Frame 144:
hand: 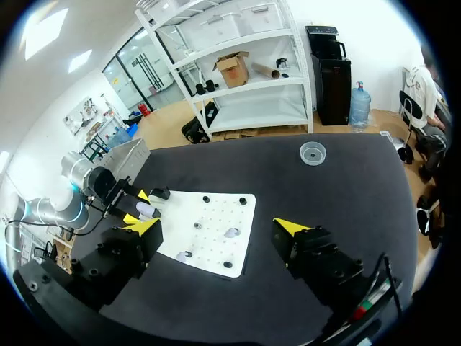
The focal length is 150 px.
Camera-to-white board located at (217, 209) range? Roughly 0.297 metres from the viewpoint.
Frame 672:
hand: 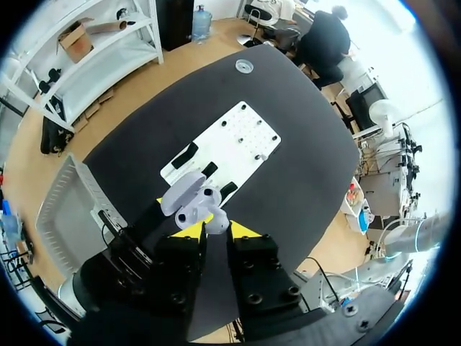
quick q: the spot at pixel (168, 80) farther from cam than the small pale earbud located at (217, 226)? Yes
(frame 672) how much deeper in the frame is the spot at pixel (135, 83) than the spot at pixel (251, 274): Roughly 1.060 metres farther from the camera.
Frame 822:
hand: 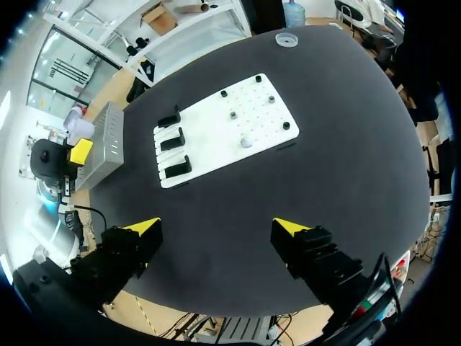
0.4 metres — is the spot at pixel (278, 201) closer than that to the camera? Yes
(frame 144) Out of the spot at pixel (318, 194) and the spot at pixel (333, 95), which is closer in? It's the spot at pixel (318, 194).
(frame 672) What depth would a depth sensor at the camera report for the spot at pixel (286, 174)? That's 0.400 metres.
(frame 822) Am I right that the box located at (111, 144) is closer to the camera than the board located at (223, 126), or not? No
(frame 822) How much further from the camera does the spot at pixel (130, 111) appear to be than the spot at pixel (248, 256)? 0.201 metres.
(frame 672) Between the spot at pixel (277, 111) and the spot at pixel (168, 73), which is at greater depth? the spot at pixel (168, 73)
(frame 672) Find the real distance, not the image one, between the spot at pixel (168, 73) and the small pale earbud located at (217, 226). Roughly 1.531 metres in a straight line.
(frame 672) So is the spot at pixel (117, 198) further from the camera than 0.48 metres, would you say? No
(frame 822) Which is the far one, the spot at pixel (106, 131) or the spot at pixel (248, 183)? The spot at pixel (106, 131), by depth.
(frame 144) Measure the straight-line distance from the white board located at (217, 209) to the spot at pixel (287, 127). I'd say 1.477 metres.
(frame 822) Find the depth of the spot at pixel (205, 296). Approximately 0.246 metres.
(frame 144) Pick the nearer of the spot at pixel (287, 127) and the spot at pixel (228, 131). The spot at pixel (287, 127) is nearer the lens.
